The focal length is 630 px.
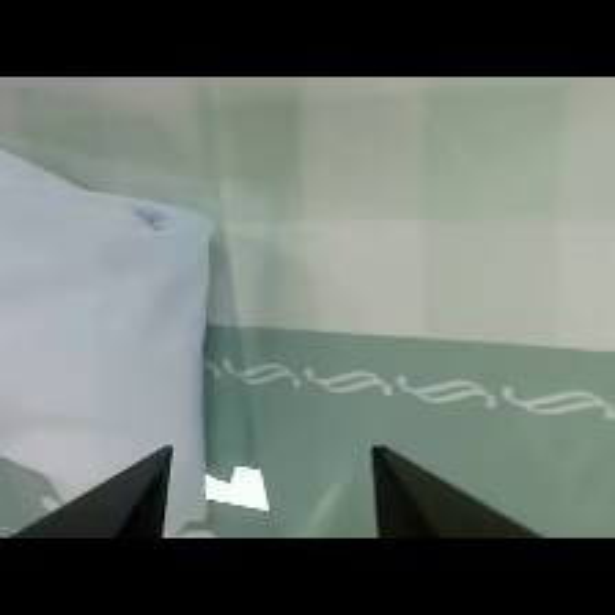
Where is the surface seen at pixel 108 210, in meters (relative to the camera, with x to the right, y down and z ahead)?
(-0.062, -0.052, 0.249)

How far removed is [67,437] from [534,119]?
241 millimetres

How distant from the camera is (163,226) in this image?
0.241 m

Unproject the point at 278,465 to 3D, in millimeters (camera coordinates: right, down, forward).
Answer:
(5, 50, 255)

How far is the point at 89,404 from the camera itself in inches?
11.44

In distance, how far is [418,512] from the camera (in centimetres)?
15.5

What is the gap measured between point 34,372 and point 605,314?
0.788 feet

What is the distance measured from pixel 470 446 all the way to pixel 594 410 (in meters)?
0.040

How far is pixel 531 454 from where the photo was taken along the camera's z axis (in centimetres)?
20.5

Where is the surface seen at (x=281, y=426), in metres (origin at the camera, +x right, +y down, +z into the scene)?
(0.006, 0.033, 0.247)

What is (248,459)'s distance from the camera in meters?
0.261

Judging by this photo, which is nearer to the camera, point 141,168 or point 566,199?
point 566,199

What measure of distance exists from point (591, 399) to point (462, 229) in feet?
0.213

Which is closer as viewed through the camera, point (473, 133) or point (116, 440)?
point (473, 133)

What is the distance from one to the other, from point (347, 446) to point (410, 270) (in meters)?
0.072

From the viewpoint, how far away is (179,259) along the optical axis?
0.242m

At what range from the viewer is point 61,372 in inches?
11.46

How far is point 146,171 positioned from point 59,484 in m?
0.172

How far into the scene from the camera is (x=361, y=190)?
20.4cm

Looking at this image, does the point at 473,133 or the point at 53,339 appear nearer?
the point at 473,133

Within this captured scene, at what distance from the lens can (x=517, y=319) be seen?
195 mm
